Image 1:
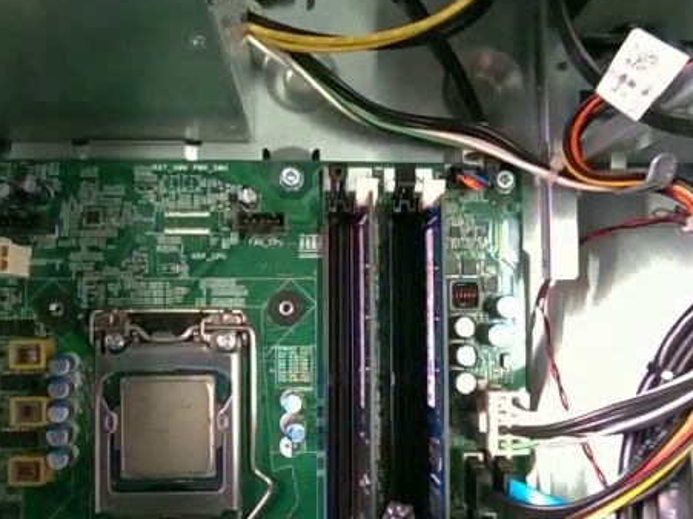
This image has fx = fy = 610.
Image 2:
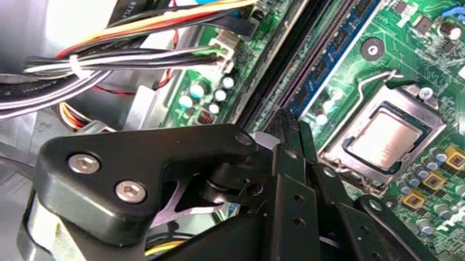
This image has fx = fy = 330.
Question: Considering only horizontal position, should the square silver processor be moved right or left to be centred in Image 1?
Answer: right

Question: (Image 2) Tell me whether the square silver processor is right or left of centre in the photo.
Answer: right

